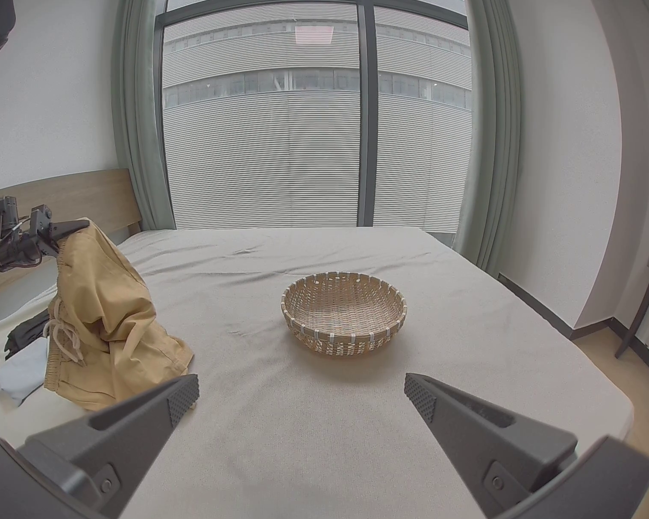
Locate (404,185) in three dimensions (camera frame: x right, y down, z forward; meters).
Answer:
(0.526, -0.477, 1.380)

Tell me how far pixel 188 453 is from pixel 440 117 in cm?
183.0

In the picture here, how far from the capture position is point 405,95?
3.857 ft

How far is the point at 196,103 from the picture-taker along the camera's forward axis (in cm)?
116.9

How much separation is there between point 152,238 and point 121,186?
0.449 m

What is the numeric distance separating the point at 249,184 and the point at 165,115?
2.730 ft

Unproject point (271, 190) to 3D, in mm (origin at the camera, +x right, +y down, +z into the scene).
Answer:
(-348, -470, 1436)

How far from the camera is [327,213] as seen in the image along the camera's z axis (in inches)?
60.06

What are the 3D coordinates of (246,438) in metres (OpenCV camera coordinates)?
(-0.109, 0.265, 0.258)

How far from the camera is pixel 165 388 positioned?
6.4 centimetres

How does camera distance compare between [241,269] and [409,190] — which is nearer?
[241,269]

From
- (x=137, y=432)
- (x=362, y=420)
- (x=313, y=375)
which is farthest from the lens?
(x=313, y=375)

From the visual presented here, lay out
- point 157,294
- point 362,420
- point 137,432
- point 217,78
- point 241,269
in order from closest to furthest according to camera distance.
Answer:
1. point 137,432
2. point 362,420
3. point 157,294
4. point 241,269
5. point 217,78

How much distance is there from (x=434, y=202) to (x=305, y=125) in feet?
3.249

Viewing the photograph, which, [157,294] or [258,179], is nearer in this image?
[157,294]

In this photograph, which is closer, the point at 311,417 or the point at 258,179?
the point at 311,417

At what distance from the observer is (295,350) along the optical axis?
43.4cm

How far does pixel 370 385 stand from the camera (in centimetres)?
35.7

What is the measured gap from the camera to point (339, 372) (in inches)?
15.07

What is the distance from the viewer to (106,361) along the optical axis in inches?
9.26

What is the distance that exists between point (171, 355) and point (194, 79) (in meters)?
1.713

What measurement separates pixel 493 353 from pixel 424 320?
0.601ft

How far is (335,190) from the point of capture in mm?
1476
